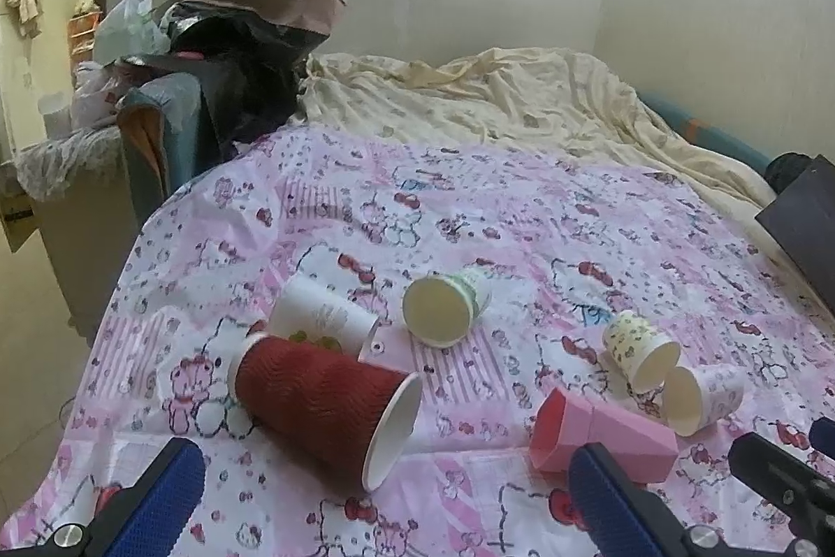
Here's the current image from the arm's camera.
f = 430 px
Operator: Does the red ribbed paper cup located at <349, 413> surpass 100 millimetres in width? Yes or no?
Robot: no
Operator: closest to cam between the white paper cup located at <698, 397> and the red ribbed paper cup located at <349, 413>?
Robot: The red ribbed paper cup.
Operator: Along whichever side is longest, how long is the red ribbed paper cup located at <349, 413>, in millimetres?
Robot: It comes to about 141 millimetres.
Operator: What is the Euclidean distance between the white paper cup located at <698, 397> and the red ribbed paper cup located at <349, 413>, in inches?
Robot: Roughly 12.4 inches in a straight line.
